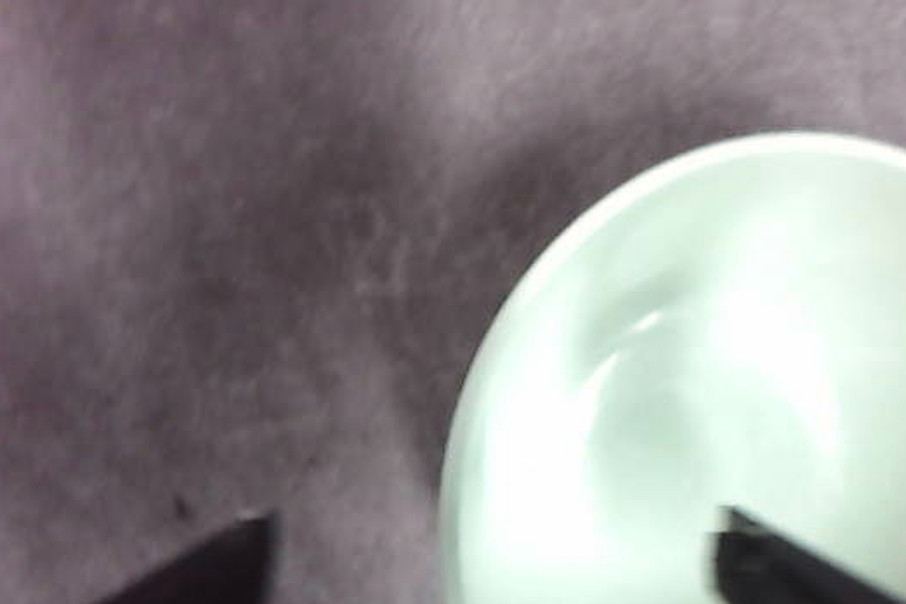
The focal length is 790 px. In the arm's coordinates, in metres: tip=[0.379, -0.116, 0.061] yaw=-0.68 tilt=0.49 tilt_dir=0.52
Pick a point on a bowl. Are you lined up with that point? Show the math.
Bowl: at (762, 460)
Where the gripper would land: (481, 528)
Offset right in the image ≈ 0.074 m
Offset up in the image ≈ 0.011 m
Image right, in the arm's axes = (cos(yaw), sin(yaw)) = (cos(-0.68), sin(-0.68)) = (0.778, -0.629)
Image up, in the arm's axes = (-sin(yaw), cos(yaw)) = (0.629, 0.778)
Move = offset right · image right + offset up · image up = 0.074 · (0.778, -0.629) + 0.011 · (0.629, 0.778) = (0.064, -0.038) m
Target = tip + move = (0.379, -0.116) + (0.064, -0.038) = (0.443, -0.154) m
Distance to move = √(0.064² + (-0.038)²) = 0.074 m
Lined up (within 0.02 m)? 0.074 ≥ 0.02, so no
